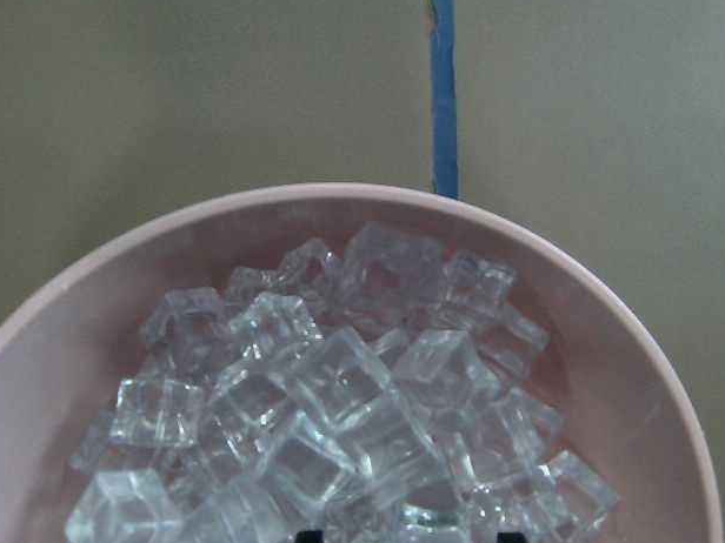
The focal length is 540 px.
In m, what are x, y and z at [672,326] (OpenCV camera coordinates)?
(0.139, 0.025, 0.244)

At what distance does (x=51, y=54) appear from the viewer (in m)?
0.208

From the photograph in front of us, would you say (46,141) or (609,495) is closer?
(609,495)

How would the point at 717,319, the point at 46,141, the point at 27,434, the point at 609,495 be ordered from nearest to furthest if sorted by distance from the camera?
the point at 27,434
the point at 609,495
the point at 46,141
the point at 717,319

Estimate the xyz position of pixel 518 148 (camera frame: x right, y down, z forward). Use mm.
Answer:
(66, -52, 230)

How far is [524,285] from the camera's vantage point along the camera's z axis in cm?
15.5

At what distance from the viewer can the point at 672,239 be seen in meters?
0.241

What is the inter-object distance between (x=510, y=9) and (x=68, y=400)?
0.220 metres

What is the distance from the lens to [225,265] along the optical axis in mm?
173

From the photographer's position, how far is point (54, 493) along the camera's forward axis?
17.1cm

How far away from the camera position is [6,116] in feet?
0.680

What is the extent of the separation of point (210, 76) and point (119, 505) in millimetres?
156

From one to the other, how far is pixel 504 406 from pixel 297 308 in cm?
7.1

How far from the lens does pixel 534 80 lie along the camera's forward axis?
22.9 cm

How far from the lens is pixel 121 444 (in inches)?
6.67

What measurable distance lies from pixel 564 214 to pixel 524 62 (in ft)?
0.218

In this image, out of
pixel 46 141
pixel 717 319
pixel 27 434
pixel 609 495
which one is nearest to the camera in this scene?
pixel 27 434

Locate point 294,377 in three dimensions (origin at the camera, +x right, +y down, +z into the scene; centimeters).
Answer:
(-2.0, 3.2, 16.3)

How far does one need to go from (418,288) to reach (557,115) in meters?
0.121

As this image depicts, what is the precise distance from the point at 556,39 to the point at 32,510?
25.7 cm

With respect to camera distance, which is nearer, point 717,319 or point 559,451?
point 559,451

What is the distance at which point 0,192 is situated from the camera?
0.685ft

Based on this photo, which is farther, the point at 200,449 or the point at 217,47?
the point at 217,47
